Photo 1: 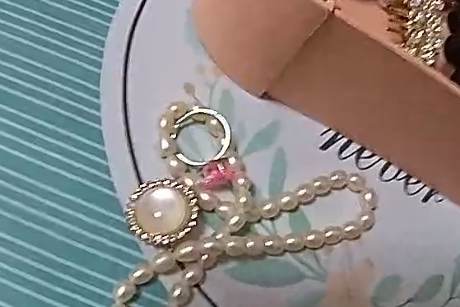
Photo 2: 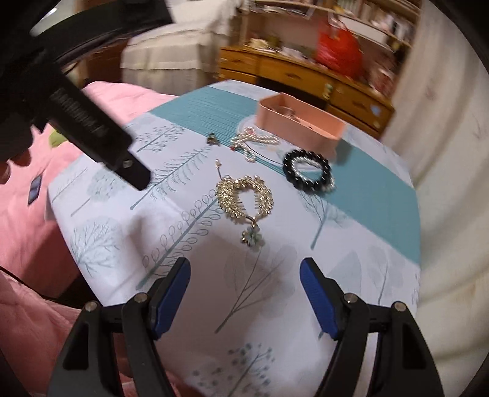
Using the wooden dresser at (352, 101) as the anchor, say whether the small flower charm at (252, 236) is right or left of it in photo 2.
left
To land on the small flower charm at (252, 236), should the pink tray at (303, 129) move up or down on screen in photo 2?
down
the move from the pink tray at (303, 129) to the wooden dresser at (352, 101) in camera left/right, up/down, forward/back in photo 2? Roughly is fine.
right by 47cm, up by 45cm, forward by 46cm
